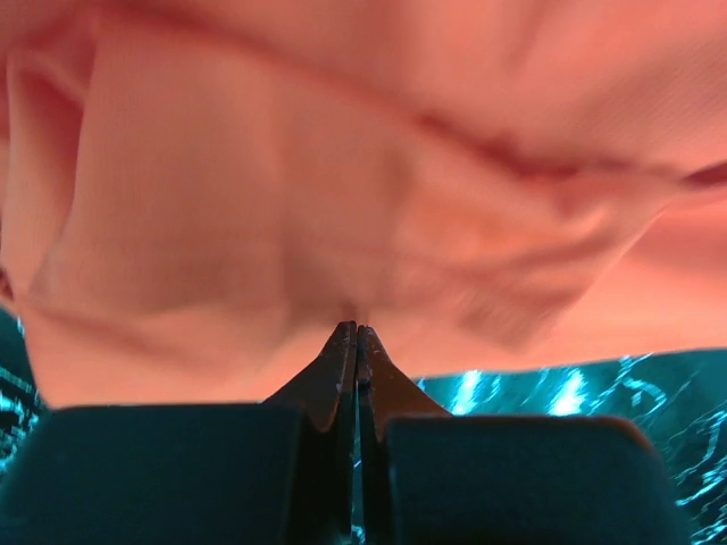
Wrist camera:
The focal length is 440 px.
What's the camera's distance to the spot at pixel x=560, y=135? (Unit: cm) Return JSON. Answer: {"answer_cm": 12.6}
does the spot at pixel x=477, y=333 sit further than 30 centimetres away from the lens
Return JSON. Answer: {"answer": false}
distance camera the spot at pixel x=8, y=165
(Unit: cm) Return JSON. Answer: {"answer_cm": 11.1}
